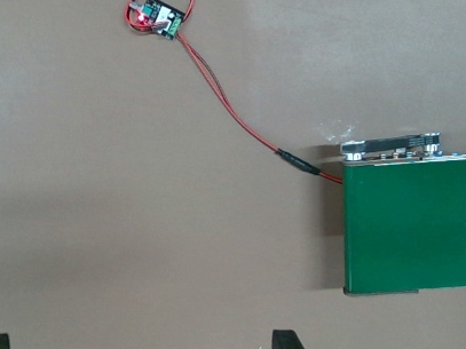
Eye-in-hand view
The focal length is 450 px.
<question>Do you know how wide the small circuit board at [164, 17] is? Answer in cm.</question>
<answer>3.3 cm</answer>
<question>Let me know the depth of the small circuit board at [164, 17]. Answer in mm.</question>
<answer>529 mm</answer>
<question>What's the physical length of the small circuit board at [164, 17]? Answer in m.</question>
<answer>0.050 m</answer>
